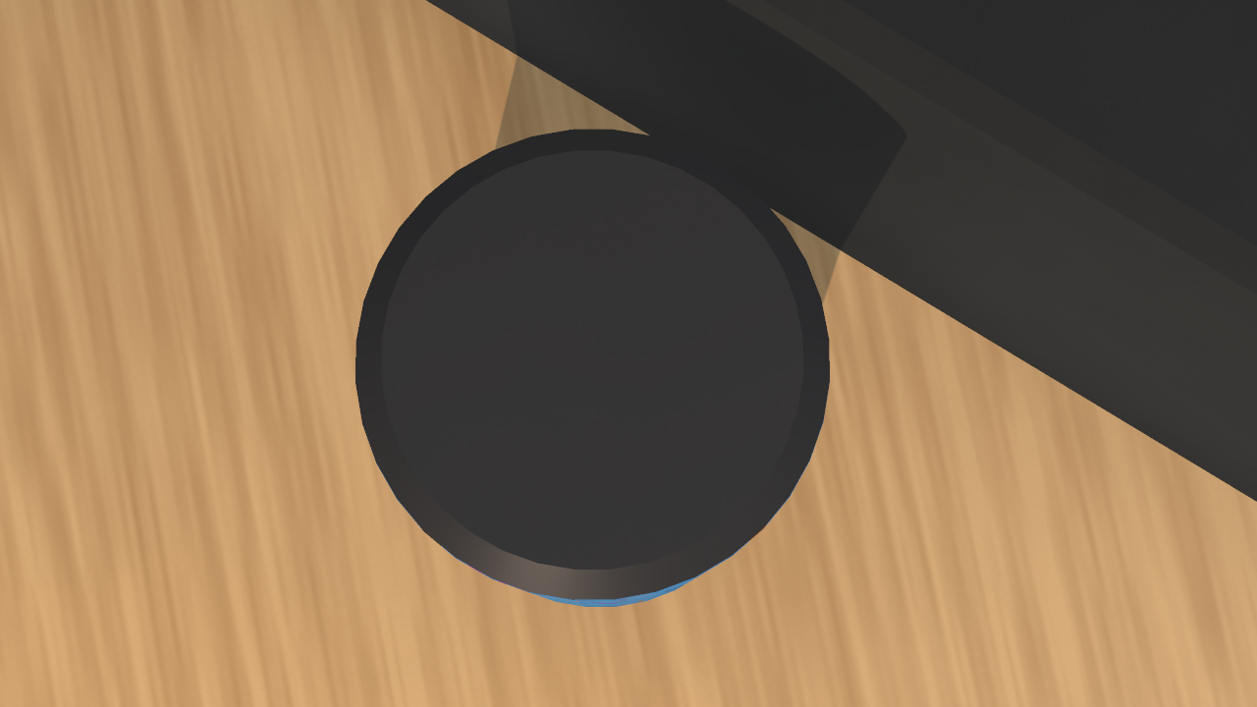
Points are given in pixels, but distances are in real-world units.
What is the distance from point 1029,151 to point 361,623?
17.3 cm

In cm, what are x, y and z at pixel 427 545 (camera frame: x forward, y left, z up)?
(40.6, 3.9, -3.7)

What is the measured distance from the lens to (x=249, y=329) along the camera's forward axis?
0.412 metres

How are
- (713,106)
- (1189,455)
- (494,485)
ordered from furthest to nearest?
(1189,455), (713,106), (494,485)

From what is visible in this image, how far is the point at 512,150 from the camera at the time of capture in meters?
0.295

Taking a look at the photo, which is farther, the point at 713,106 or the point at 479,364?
the point at 713,106

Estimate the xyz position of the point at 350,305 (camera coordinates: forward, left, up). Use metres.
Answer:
(0.412, 0.055, 0.009)

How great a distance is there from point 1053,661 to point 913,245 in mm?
88

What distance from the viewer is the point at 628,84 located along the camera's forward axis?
389mm

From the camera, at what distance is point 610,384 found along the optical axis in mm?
288

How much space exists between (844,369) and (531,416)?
13.6cm

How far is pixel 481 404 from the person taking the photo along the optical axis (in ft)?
0.942

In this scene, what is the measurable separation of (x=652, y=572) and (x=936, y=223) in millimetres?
98

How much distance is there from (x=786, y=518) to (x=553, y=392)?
0.424 feet

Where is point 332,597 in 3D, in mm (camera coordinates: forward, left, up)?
(405, 57, -47)

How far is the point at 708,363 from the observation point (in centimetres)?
28.8

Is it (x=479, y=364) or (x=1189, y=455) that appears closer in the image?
(x=479, y=364)

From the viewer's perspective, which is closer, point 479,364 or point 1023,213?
point 479,364

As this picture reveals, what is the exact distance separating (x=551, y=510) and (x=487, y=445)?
0.012m

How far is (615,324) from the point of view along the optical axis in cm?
28.9

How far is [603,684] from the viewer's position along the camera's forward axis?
1.323 ft

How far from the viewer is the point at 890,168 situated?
339mm

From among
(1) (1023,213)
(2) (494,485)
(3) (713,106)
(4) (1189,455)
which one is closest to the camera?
(2) (494,485)
